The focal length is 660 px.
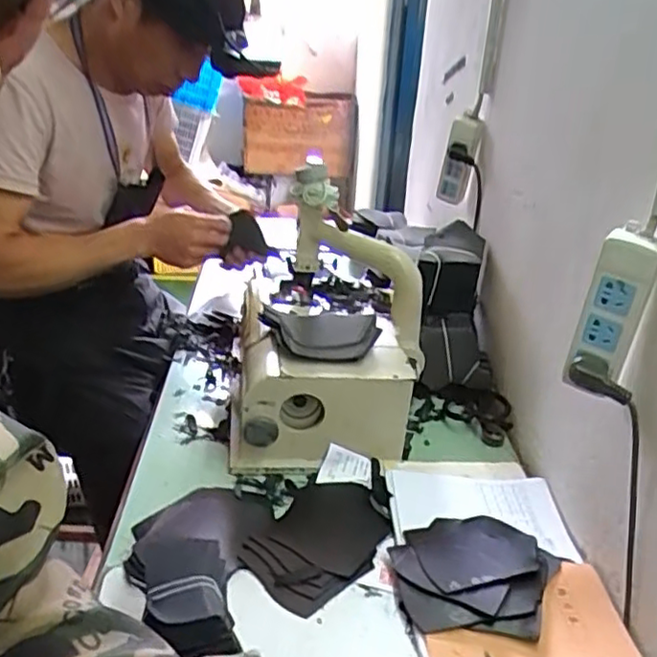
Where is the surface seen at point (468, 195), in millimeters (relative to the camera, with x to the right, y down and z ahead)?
(250, -237, 1184)

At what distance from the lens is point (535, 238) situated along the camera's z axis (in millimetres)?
1071

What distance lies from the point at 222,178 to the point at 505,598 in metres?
2.39

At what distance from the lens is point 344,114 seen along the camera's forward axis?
2431 millimetres

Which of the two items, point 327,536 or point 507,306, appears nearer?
point 327,536

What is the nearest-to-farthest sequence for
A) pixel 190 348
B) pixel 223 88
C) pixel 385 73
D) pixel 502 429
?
pixel 502 429, pixel 190 348, pixel 385 73, pixel 223 88

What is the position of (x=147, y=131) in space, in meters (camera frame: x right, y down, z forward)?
(-0.284, -0.310, 1.044)

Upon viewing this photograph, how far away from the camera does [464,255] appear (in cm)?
106.1

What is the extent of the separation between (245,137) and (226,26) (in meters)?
1.80

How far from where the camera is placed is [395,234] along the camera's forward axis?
4.625 ft

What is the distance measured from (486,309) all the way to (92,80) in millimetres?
693

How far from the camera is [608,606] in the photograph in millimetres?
689

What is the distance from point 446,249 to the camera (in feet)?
3.53

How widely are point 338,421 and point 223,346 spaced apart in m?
0.35

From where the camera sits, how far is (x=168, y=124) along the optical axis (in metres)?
1.13

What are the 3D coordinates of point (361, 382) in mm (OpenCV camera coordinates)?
(41, 67, 827)

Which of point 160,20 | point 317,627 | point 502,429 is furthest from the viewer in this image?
point 502,429

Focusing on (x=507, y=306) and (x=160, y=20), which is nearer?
(x=160, y=20)

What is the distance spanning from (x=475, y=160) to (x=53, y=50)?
64.2 cm

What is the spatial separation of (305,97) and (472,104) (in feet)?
4.77

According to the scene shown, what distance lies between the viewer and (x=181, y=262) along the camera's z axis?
0.94 metres

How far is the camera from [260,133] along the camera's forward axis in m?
2.54

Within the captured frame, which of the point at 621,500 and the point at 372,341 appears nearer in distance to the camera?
the point at 621,500
